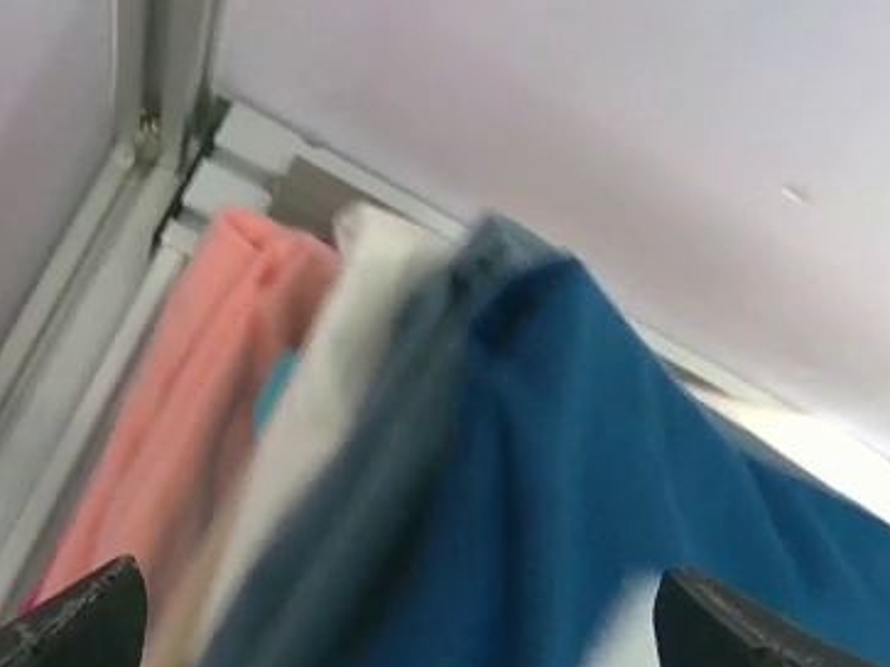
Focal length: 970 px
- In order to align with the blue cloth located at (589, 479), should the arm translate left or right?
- Right, as far as I can tell.
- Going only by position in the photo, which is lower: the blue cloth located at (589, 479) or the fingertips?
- The fingertips are lower in the photo.
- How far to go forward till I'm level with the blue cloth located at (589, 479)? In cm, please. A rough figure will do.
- About 5 cm.
